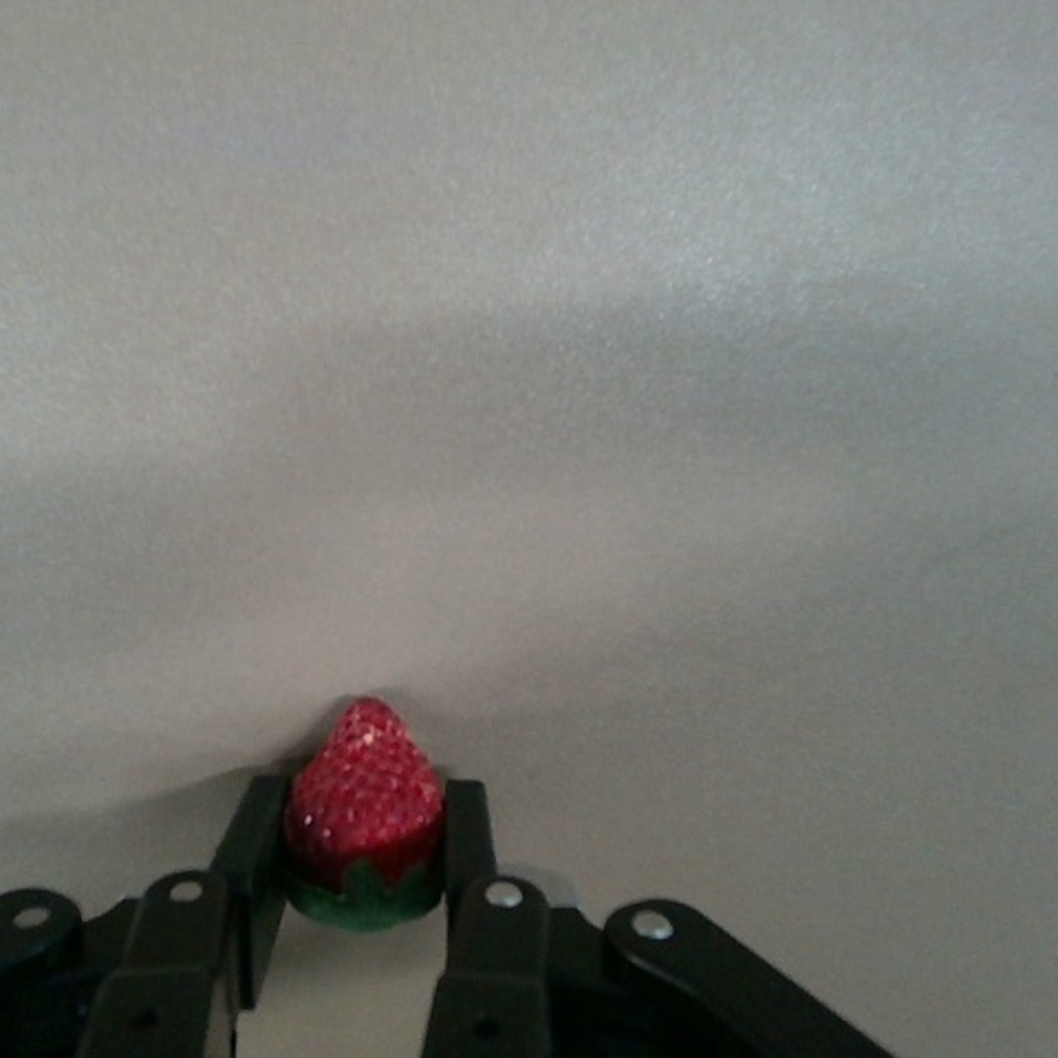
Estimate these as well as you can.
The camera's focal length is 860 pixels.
Input: For a two-finger grasp, how wide is the bumpy red strawberry, in centimeters?
Output: ~2.8 cm
